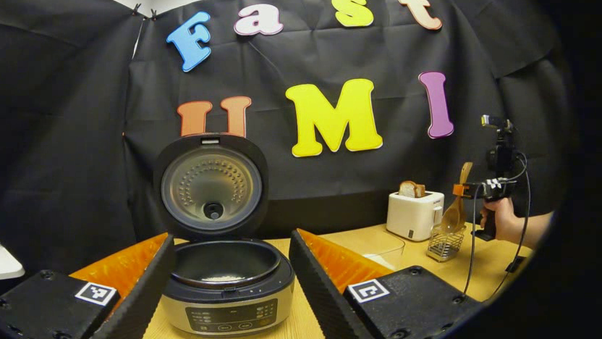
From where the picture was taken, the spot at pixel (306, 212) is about 82cm away.
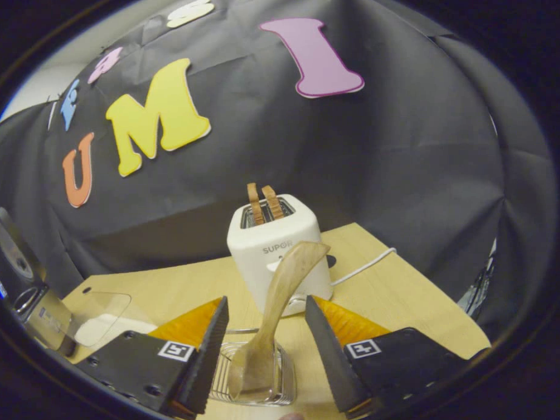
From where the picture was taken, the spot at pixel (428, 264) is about 44cm away.
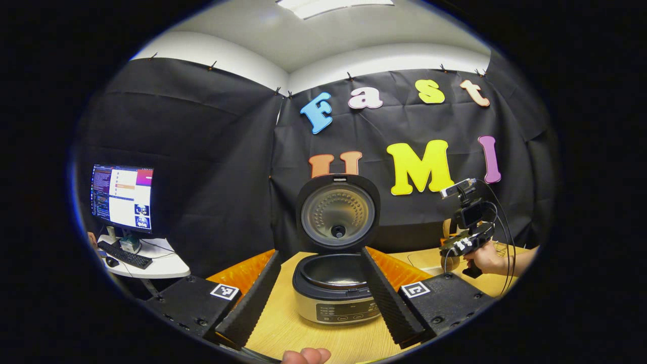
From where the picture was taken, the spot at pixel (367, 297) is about 19cm away.
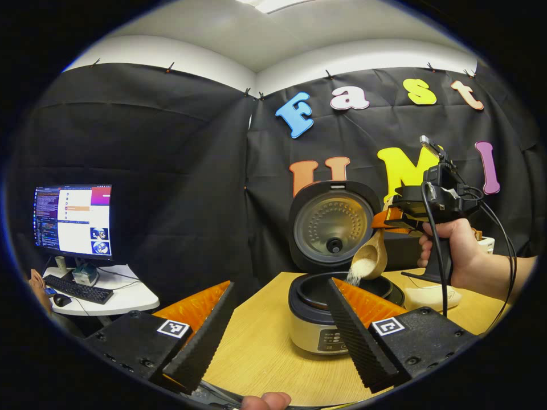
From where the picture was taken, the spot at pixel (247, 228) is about 103cm away.
